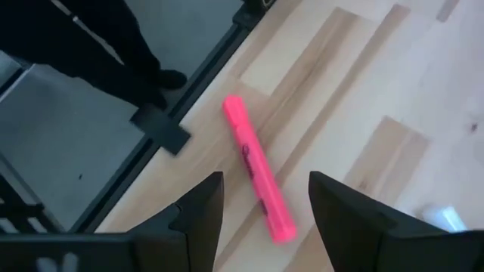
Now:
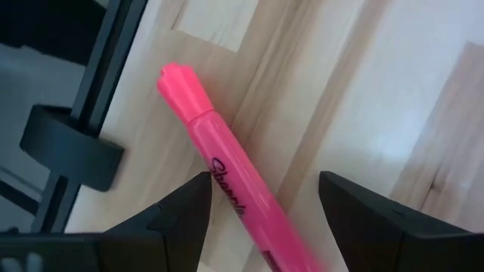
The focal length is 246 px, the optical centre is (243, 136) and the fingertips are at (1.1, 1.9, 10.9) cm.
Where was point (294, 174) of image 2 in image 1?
[288, 165]
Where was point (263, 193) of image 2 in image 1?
[268, 172]
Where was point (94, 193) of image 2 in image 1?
[164, 158]
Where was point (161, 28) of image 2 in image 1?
[231, 77]
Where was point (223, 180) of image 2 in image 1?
[247, 157]
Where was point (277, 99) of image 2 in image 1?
[285, 123]
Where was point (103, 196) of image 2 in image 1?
[170, 160]
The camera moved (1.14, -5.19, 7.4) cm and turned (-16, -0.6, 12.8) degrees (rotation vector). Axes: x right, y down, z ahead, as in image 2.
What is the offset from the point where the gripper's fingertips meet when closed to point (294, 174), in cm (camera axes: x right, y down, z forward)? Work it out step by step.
Match in image 1: (288, 165)
Lens distortion: small
Without the rotation = (288, 165) rotated by (16, 0.6, -12.8) degrees = (289, 85)
Parallax in y = 85 - 174 = -89 px
Pixels from centre = 85 - 136 = -51 px
Depth = (focal length * move down - pixels from centre * move ahead) / parallax = (246 * (-5.19) - (-51) * 7.4) / (-89) = (-1276.74 - (-377.4)) / (-89) = -899.34 / (-89) = 10.1 cm
Right of the camera = (x - centre x) * depth / focal length = (294 - 243) * 10.1 / 246 = 2.1 cm
Down from the camera = (y - centre y) * depth / focal length = (174 - 136) * 10.1 / 246 = 1.6 cm
From the fingertips = (right, down, depth) - fingertips = (2.1, 1.6, 10.1) - (1.1, 1.9, 10.9) = (1.0, -0.3, -0.8) cm
Between the fingers? yes
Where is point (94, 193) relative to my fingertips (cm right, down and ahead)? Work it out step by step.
Match in image 1: (164, 158)
Lens distortion: small
Without the rotation = (164, 158) rotated by (16, 0.6, -12.8) degrees = (166, 106)
Parallax in y = 106 - 193 = -87 px
Pixels from centre = 106 - 136 = -30 px
Depth = (focal length * move down - pixels from centre * move ahead) / parallax = (246 * (-5.19) - (-30) * 7.4) / (-87) = (-1276.74 - (-222)) / (-87) = -1054.74 / (-87) = 12.1 cm
Right of the camera = (x - centre x) * depth / focal length = (94 - 243) * 12.1 / 246 = -7.3 cm
Down from the camera = (y - centre y) * depth / focal length = (193 - 136) * 12.1 / 246 = 2.8 cm
From the fingertips = (right, down, depth) - fingertips = (-7.3, 2.8, 12.1) - (1.1, 1.9, 10.9) = (-8.4, 0.9, 1.2) cm
Between the fingers? no
